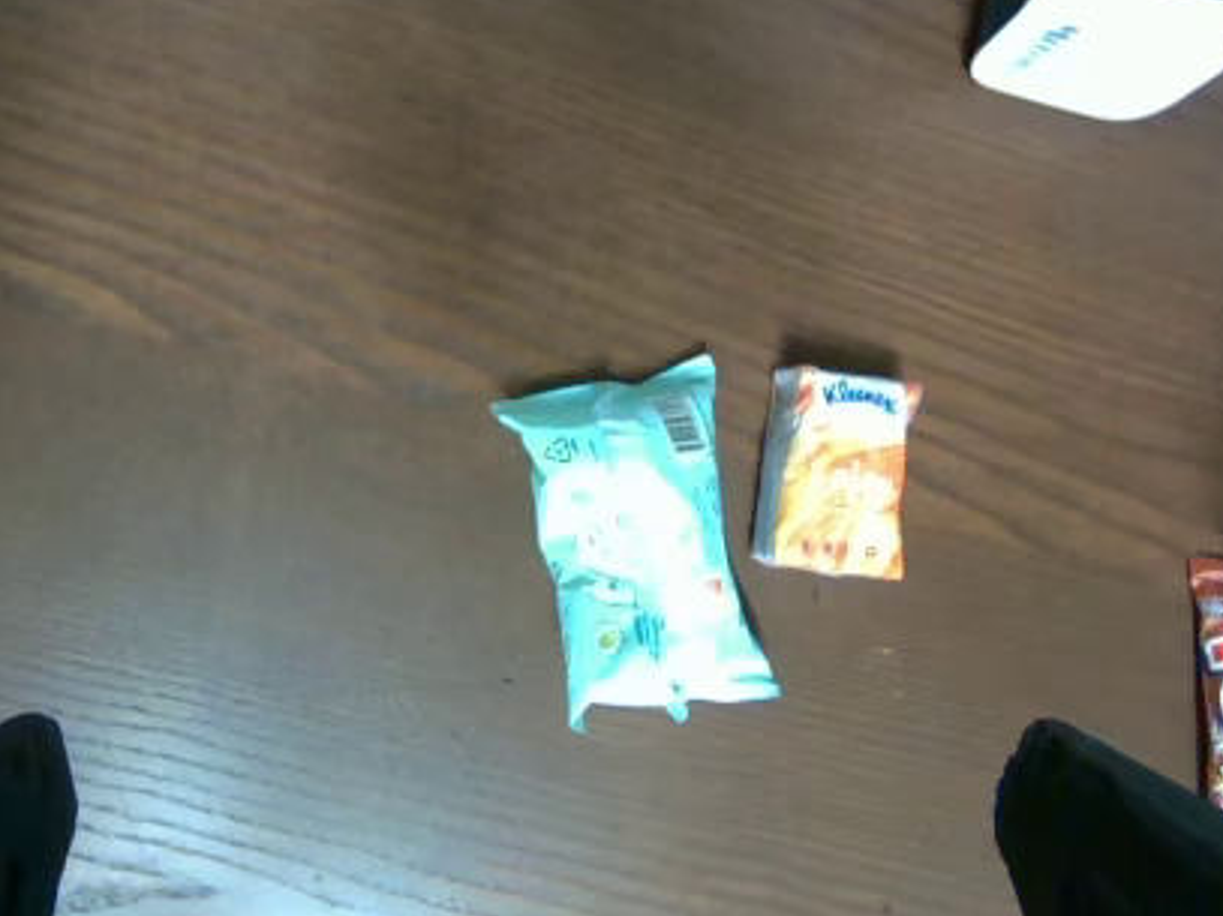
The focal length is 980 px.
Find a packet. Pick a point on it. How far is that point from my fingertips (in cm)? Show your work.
Where the fingertips would meet: pixel (520, 774), depth: about 9.5 cm
Packet: pixel (620, 439), depth: about 33.5 cm
Forward = object depth - fingertip depth = 33.5 - 9.5 = 24.0 cm
Right of the fingertips: about 3.2 cm
Down from the fingertips: about -3.0 cm
Distance = sqrt(forward^2 + right^2 + down^2) = sqrt(24.0^2 + 3.2^2 + (-3.0)^2) = 24.4 cm
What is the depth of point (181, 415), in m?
0.342
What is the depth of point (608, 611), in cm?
33.5
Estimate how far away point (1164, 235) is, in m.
0.416
